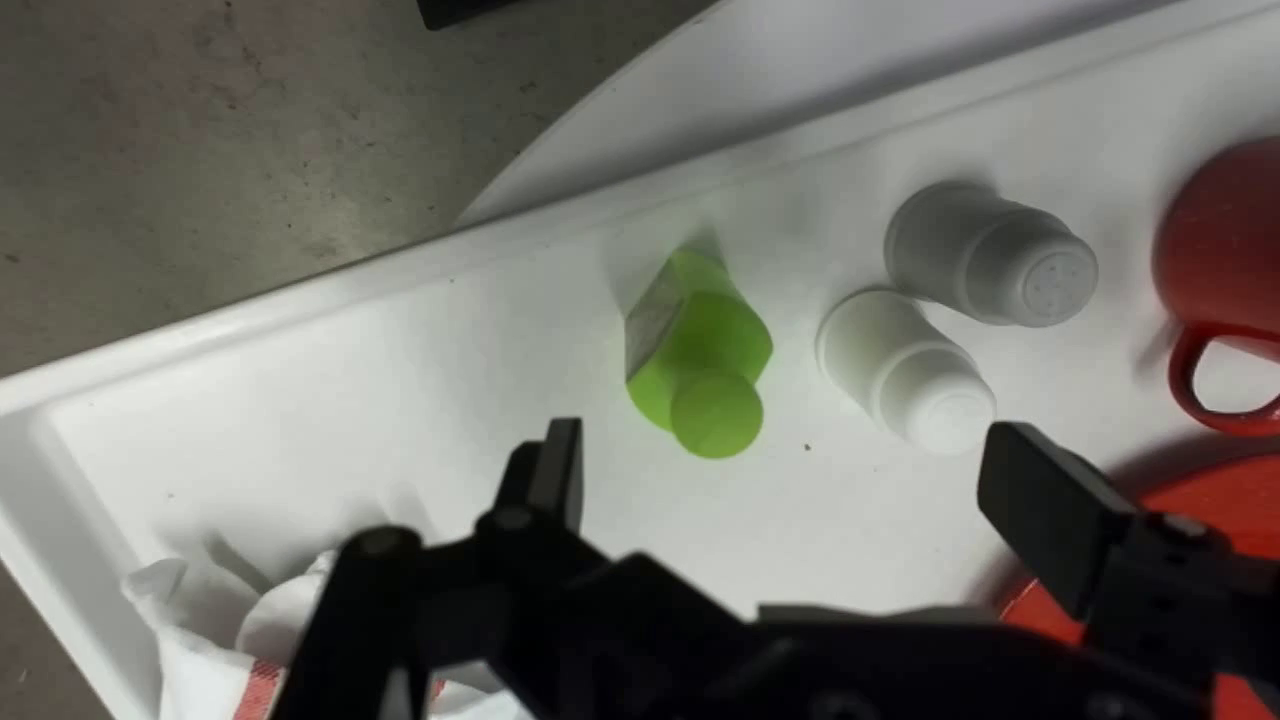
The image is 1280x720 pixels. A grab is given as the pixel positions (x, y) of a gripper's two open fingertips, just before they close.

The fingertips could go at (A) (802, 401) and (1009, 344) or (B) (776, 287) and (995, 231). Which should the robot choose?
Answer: A

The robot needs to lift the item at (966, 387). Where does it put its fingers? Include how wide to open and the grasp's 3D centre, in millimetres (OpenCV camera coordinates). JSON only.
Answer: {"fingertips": [[860, 250], [1030, 368]], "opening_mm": 73, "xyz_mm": [99, -16, 237]}

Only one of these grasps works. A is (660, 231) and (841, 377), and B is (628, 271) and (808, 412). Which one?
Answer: B

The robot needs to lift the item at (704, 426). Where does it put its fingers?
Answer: [[618, 252], [782, 459]]

